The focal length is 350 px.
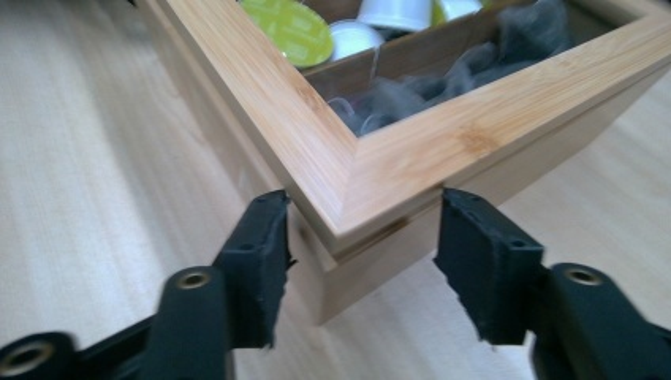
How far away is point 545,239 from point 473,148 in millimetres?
134

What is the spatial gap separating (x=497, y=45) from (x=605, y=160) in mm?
118

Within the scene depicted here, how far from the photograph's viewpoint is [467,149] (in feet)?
0.32

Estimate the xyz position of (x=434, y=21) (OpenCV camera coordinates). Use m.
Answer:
(0.060, -0.102, 0.207)

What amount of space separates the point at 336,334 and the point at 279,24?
154mm

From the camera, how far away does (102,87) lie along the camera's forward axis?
9.29 inches

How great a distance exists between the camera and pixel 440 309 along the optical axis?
0.17 metres

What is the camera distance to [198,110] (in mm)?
197

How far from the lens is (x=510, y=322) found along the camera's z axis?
73 mm

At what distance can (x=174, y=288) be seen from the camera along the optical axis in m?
0.06

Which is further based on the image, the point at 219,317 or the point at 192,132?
the point at 192,132

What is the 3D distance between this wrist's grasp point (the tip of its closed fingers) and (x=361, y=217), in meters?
0.03

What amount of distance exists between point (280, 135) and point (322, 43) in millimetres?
103

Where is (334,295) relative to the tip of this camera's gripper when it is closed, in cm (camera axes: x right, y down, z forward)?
(-0.9, 3.1, 1.0)

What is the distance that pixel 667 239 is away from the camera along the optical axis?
0.671ft

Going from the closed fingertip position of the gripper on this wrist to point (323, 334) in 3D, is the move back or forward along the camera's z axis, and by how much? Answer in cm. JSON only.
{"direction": "forward", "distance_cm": 4.8}

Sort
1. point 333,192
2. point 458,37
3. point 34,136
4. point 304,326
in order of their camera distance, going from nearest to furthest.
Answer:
point 333,192
point 304,326
point 458,37
point 34,136

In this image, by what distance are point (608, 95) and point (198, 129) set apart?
0.728ft

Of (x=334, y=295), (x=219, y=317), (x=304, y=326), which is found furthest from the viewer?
(x=304, y=326)

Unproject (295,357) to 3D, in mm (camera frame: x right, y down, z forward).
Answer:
(-18, 75, 154)

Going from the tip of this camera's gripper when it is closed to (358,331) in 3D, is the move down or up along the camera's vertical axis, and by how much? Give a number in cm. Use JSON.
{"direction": "down", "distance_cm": 6.0}

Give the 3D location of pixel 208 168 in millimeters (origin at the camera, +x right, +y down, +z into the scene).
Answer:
(-76, -13, 206)

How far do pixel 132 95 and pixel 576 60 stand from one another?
0.26 metres

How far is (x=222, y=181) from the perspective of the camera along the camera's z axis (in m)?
0.20

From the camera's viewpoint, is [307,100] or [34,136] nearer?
[307,100]

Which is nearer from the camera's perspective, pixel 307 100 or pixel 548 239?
pixel 307 100

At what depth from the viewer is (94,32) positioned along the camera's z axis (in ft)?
0.88
